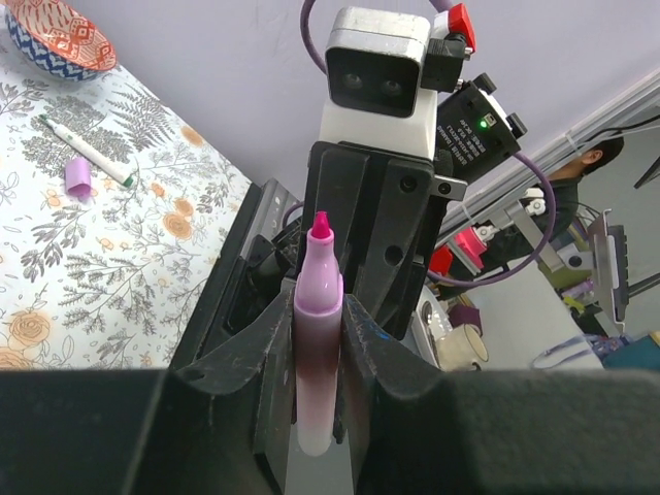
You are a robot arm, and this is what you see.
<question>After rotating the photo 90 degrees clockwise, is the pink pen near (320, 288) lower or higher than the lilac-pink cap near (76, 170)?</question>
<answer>lower</answer>
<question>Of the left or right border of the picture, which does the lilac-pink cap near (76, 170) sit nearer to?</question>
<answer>left</answer>
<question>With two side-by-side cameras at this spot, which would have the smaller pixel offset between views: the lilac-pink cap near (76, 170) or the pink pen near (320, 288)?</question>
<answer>the lilac-pink cap</answer>
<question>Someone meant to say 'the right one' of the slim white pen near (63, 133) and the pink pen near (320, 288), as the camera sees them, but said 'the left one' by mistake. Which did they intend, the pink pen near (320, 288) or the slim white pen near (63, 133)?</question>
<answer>the pink pen</answer>
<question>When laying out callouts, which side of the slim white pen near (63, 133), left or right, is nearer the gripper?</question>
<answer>right</answer>
